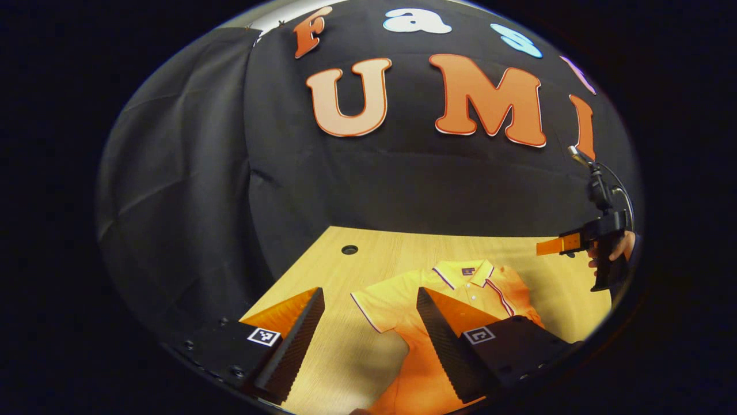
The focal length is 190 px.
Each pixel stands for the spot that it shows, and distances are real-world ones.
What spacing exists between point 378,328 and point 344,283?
0.174 meters

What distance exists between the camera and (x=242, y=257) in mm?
605

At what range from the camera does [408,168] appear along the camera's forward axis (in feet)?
1.839

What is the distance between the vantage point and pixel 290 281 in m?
0.456

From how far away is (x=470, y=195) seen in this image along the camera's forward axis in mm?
540

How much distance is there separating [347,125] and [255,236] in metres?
0.613

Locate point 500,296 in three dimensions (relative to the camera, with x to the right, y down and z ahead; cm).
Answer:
(33.2, 24.1, 32.7)

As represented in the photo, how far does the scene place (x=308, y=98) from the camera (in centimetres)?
52.4

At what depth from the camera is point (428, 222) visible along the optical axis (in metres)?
0.633

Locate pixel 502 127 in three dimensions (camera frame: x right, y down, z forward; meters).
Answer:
(0.413, -0.292, 0.393)

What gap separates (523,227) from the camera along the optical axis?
51.8 cm

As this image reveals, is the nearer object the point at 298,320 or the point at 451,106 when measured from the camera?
the point at 298,320

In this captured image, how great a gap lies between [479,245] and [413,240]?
0.245 m

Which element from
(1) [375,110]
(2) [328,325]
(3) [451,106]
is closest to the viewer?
(2) [328,325]

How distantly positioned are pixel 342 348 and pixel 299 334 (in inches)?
11.48

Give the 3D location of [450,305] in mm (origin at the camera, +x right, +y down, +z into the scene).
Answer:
(61, 78, 110)

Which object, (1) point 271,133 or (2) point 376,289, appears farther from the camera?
(1) point 271,133

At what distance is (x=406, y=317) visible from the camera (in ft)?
1.103

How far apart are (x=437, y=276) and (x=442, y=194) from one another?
0.297 metres

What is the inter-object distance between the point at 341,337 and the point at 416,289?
0.225 m

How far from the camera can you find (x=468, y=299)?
1.140 ft

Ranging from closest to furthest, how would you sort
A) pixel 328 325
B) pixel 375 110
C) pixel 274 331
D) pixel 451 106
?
pixel 274 331 → pixel 328 325 → pixel 451 106 → pixel 375 110
